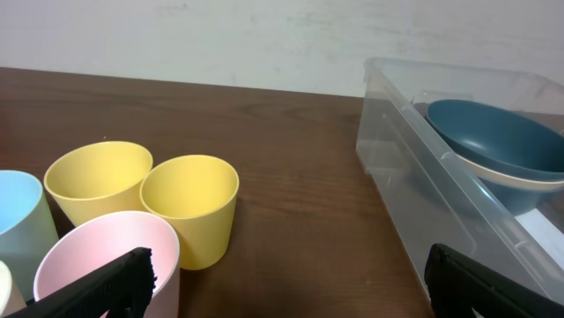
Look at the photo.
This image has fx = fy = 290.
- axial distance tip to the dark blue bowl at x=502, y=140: 11.8in
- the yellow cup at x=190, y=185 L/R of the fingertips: left
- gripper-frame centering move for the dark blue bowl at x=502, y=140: 12.1in to the right / 3.1in down
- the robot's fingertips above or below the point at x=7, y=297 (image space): above
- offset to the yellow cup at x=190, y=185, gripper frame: 3.5in to the left / 2.8in down / 6.5in forward
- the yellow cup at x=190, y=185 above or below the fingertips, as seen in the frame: above
